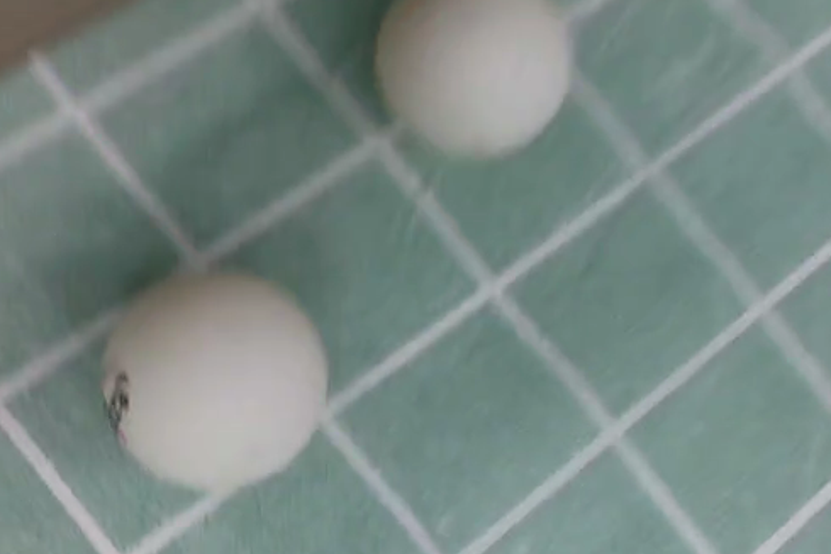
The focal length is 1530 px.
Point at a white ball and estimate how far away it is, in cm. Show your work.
Location: (211, 358)
Endpoints: (104, 382), (326, 382)
Apparent size = 326 - 104 = 222 px
True size ≈ 3.8 cm
Distance from the camera = focal length × true size / apparent size = 1530 × 3.8 / 222 = 26.2 cm
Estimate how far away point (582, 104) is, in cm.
34.2
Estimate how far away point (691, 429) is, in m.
0.323
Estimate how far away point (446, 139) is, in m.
0.309
